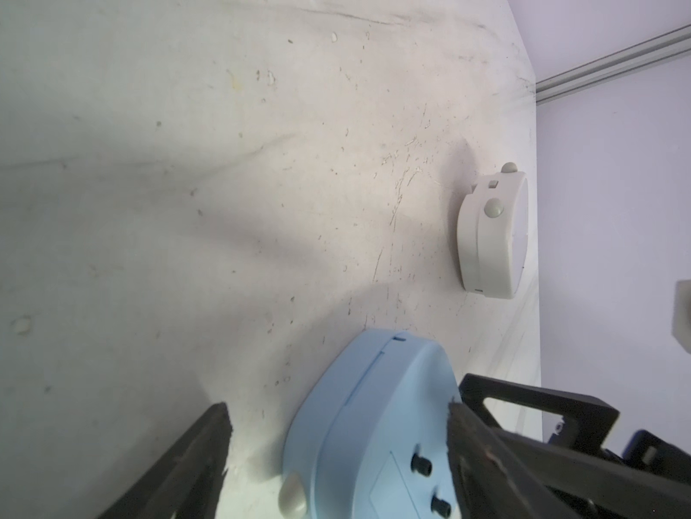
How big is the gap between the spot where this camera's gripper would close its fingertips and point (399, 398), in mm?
32

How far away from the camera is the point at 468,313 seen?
0.28m

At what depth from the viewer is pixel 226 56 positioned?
0.11 meters

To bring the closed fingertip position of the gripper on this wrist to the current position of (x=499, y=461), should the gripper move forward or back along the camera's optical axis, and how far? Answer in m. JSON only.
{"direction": "back", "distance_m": 0.023}

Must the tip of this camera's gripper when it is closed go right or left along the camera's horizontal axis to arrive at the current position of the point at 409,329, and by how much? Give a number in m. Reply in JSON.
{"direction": "right", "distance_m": 0.045}

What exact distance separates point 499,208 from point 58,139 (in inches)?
9.33

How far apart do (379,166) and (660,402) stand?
2.085ft

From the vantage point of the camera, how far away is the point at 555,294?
57.7 cm

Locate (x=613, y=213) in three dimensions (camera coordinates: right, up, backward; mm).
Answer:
(484, 79, -533)

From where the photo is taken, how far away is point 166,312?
3.62 inches

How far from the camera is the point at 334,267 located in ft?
0.48

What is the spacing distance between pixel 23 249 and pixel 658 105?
31.05 inches

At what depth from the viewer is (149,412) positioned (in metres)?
0.09

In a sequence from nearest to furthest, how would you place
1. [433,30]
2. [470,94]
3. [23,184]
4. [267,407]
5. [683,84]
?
[23,184], [267,407], [433,30], [470,94], [683,84]

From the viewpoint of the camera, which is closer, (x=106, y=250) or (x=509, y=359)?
(x=106, y=250)

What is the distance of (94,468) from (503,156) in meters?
0.45

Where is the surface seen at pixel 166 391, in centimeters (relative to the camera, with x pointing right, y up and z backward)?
(-5.7, -3.9, -9.1)

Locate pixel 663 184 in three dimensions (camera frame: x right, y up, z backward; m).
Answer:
(0.532, 0.117, -0.494)

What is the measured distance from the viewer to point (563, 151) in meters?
0.58

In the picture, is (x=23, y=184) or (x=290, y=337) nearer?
(x=23, y=184)

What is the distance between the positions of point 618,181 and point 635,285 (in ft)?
0.57

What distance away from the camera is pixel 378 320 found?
0.17 meters

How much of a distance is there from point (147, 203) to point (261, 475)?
103mm

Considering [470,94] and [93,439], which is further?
[470,94]

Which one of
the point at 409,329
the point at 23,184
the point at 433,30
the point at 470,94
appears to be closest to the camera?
the point at 23,184

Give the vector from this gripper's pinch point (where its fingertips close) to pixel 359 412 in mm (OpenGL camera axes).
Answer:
(7, -6, -17)

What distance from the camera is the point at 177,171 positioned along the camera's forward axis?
0.310 ft
